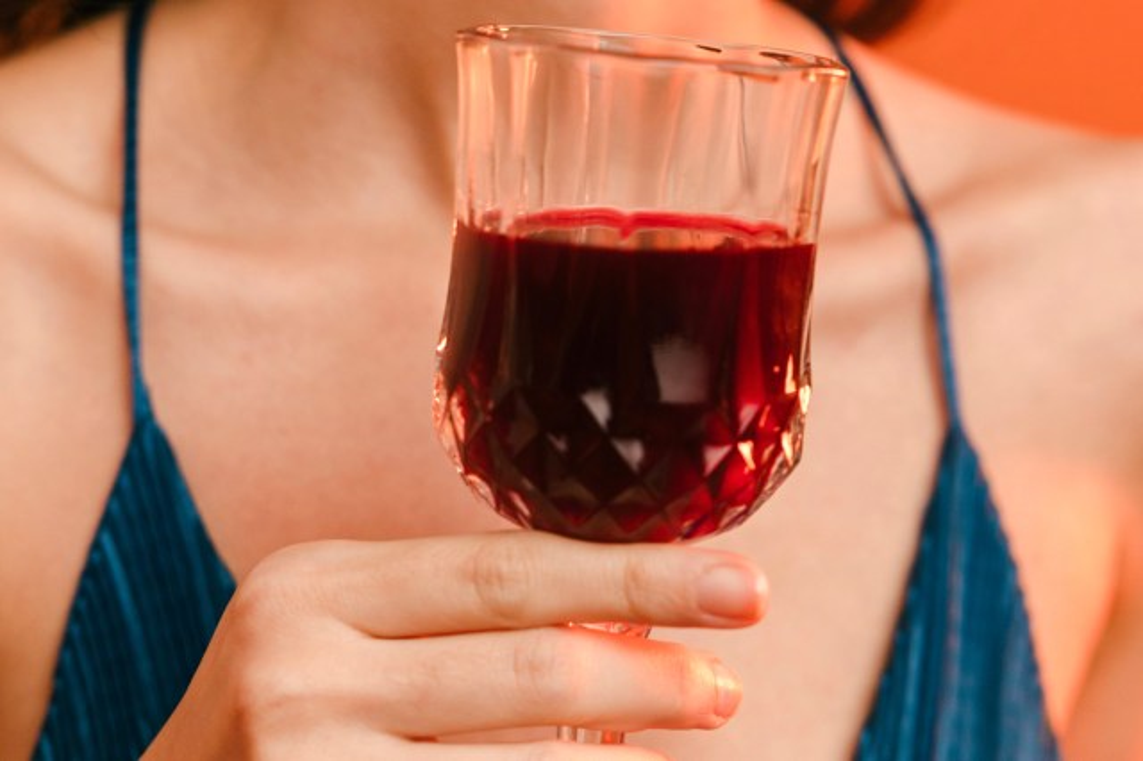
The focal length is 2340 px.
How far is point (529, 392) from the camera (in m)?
0.396
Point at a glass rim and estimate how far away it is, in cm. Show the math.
Position in the image: (663, 56)
Opposite edges: (459, 31), (845, 70)
Apparent size = sqrt((845 - 459)^2 + (70 - 31)^2) = 388 px
True size: about 7.0 cm
Distance from the camera = focal length * true size / apparent size = 2340 * 7.0 / 388 = 42.2 cm
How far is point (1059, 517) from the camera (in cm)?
56.4
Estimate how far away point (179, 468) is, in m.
0.545
